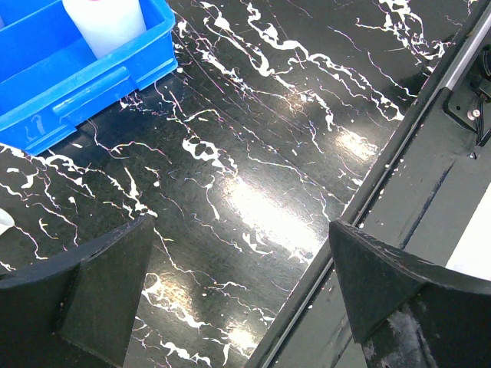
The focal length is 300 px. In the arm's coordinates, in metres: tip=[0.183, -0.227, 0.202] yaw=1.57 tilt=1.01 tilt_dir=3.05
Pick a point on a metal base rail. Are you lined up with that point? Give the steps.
Metal base rail: pixel (399, 153)
Where the gripper would land, going straight down: (220, 226)
Error right in the image: about 0.224 m
Error up in the image: about 0.095 m
Image right, in the arm's axes = (cos(yaw), sin(yaw)) = (cos(1.57), sin(1.57)) = (0.001, 1.000)
Image up, in the arm's axes = (-sin(yaw), cos(yaw)) = (-1.000, 0.001)
Move = error right * image right + error up * image up = 0.224 * (0.001, 1.000) + 0.095 * (-1.000, 0.001) = (-0.095, 0.224) m
Target = tip + move = (0.183, -0.227) + (-0.095, 0.224) = (0.088, -0.003) m
Length of the move = sqrt((-0.095)^2 + 0.224^2) = 0.243 m
Lined up (within 0.02 m)? 0.243 >= 0.02, so no
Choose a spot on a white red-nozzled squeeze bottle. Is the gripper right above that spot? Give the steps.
White red-nozzled squeeze bottle: pixel (103, 23)
Where the gripper would land, going straight down: (220, 226)
Error right in the image: about -0.107 m
Error up in the image: about 0.166 m
Image right, in the arm's axes = (cos(yaw), sin(yaw)) = (cos(1.57), sin(1.57)) = (0.001, 1.000)
Image up, in the arm's axes = (-sin(yaw), cos(yaw)) = (-1.000, 0.001)
Move = error right * image right + error up * image up = -0.107 * (0.001, 1.000) + 0.166 * (-1.000, 0.001) = (-0.166, -0.107) m
Target = tip + move = (0.183, -0.227) + (-0.166, -0.107) = (0.017, -0.334) m
Length of the move = sqrt((-0.166)^2 + (-0.107)^2) = 0.197 m
Lined up (within 0.02 m)? 0.197 >= 0.02, so no
